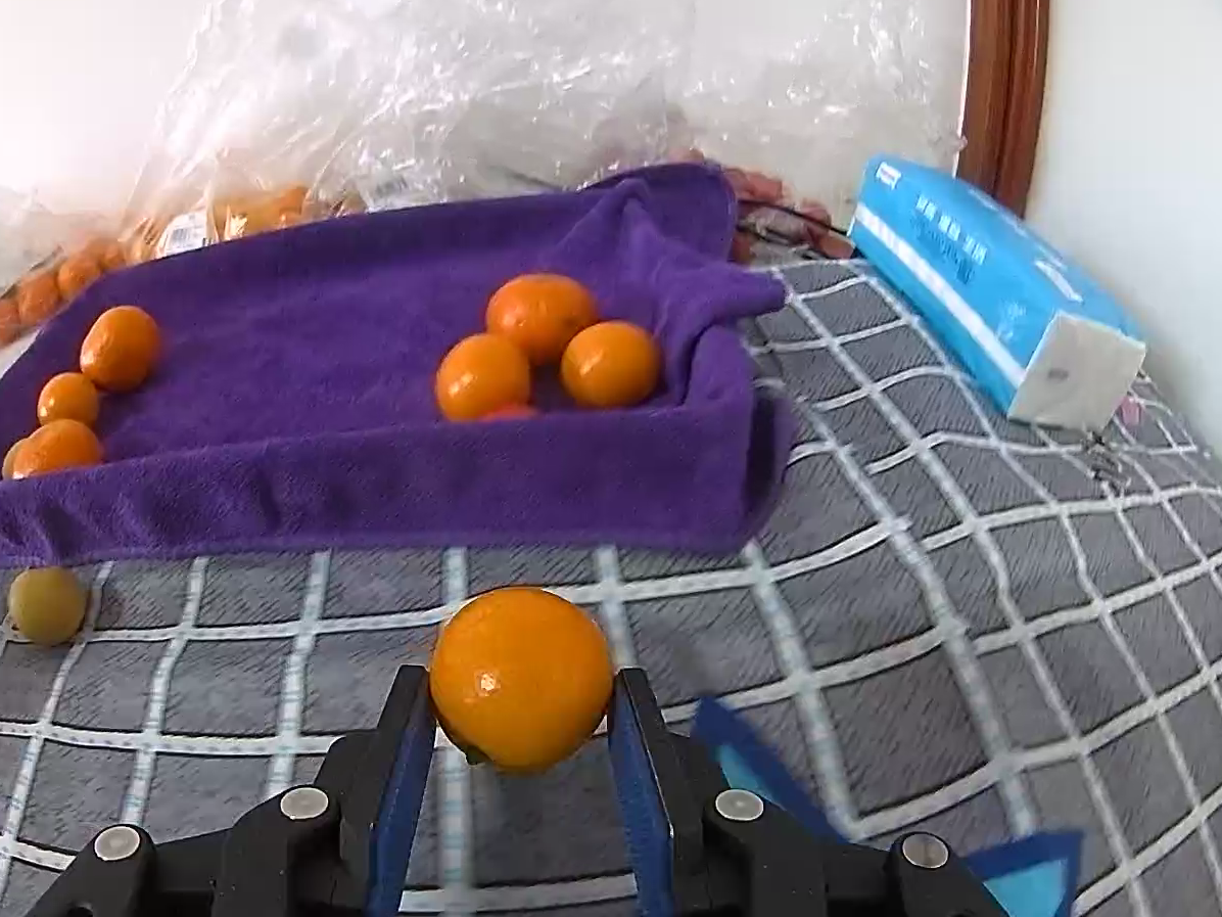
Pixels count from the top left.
**Please determine how far apart the yellow-green fruit seen at (47, 597) and the purple towel-lined tray seen at (234, 472) are. (in mm) No need to be exact. Just the number.**
76

**how wide would u say the orange seen at (518, 667) is
(in mm) No need to be exact. Just the number.**
32

**Which is at a greater distance from the camera, the blue tissue pack seen at (1029, 325) or the orange seen at (518, 667)?**
blue tissue pack

**Tell me the distance from the viewpoint to the purple towel-lined tray seen at (234, 472). (in mm) No need to be exact. Just the number.**
165

